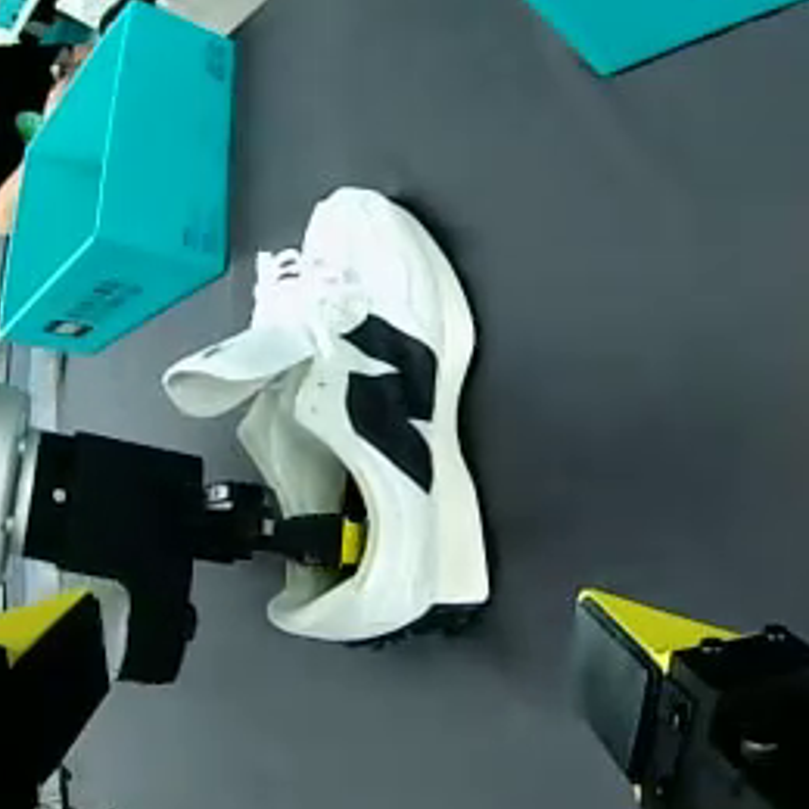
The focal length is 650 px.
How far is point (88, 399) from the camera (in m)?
0.861
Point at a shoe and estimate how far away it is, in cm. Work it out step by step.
Location: (359, 343)
Endpoints: (277, 257), (436, 608)
Apparent size = √((436 - 277)² + (608 - 257)²) = 385 px
True size ≈ 23.8 cm
Depth = focal length · true size / apparent size = 650 · 23.8 / 385 = 40.2 cm
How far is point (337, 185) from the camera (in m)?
0.516
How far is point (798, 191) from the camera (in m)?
0.254
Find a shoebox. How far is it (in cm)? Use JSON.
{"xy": [122, 213], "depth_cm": 55.6}
